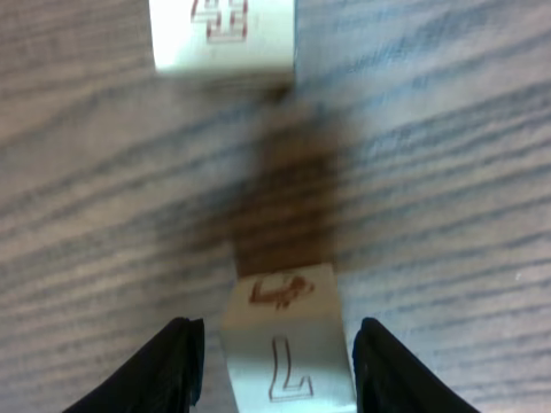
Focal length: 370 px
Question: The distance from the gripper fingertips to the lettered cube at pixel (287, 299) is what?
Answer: 0.012 metres

